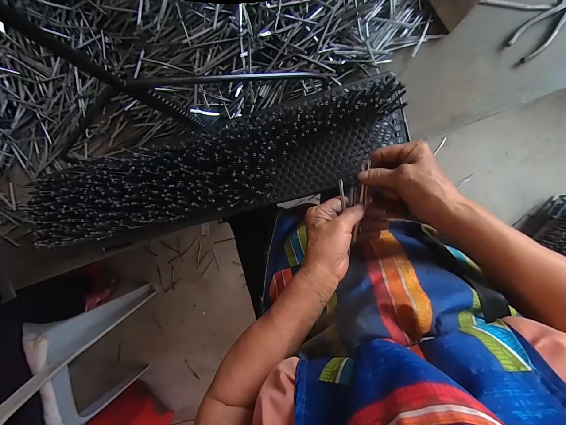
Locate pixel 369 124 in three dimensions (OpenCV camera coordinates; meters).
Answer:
(0.127, -0.129, 0.365)

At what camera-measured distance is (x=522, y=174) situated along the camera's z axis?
870mm

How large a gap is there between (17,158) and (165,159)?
419 mm

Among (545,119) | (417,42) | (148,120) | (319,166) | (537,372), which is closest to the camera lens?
(537,372)

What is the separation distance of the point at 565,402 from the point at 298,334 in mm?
224

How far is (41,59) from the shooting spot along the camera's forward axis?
476 mm

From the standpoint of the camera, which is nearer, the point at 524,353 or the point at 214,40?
the point at 524,353

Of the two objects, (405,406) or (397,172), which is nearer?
(405,406)

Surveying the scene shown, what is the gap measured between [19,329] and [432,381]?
95.4cm

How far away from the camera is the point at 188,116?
0.35m

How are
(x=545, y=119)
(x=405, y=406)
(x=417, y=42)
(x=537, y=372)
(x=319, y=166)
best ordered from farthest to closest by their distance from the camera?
(x=545, y=119), (x=417, y=42), (x=319, y=166), (x=537, y=372), (x=405, y=406)

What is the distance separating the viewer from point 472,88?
416 mm

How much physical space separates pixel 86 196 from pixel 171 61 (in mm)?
257

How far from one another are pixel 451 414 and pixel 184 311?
1.07 meters

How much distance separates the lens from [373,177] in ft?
1.03

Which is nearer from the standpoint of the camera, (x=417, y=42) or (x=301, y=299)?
(x=301, y=299)

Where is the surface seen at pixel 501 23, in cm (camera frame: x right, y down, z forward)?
(35.3, -30.5, 40.4)

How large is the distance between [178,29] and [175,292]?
36.46 inches

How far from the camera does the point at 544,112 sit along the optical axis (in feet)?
2.75

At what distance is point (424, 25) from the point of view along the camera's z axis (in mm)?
414

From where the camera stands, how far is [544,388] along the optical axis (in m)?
0.16

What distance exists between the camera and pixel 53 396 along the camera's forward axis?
25.13 inches

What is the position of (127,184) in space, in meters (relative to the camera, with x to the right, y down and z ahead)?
(-0.227, -0.041, 0.365)
